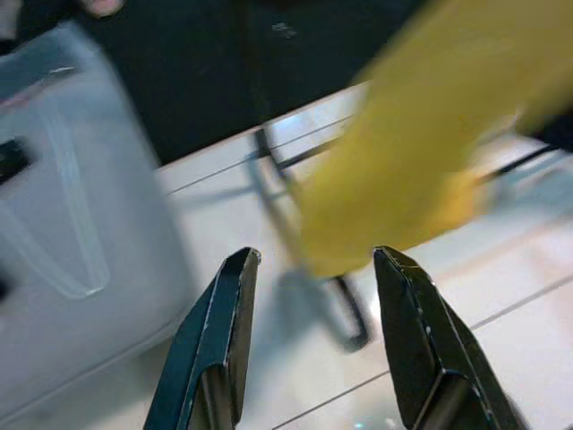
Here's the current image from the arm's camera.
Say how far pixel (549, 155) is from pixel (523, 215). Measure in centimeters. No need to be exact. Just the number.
18
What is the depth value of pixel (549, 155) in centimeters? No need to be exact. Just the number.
87
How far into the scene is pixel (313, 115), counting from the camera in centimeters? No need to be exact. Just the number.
91
